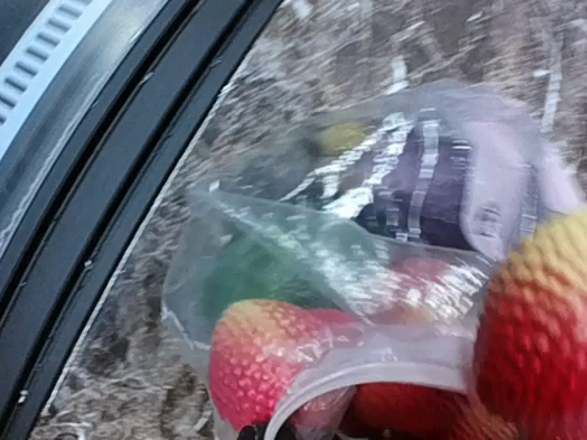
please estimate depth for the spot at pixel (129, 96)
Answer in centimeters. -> 23.2cm
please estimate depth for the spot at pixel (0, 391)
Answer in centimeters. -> 19.2cm
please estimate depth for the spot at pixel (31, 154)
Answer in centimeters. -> 21.0cm
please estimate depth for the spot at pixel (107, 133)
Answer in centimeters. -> 22.8cm
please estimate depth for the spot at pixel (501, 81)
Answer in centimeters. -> 26.4cm
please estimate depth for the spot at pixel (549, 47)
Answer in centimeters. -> 27.8cm
